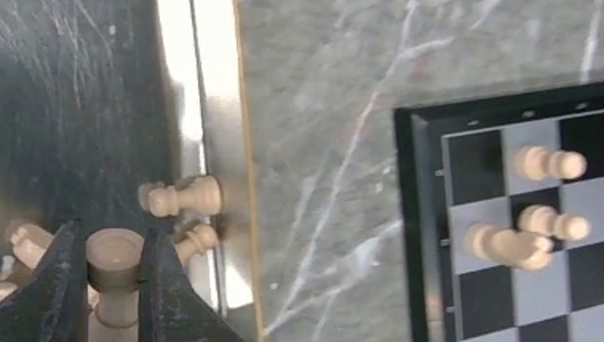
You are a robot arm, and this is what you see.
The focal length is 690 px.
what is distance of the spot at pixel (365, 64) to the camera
32.6 cm
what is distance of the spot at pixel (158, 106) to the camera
28.0 cm
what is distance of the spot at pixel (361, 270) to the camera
33.4 cm
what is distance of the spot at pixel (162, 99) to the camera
28.1 cm
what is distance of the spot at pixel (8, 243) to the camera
25.4 cm
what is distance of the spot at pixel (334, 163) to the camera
32.2 cm
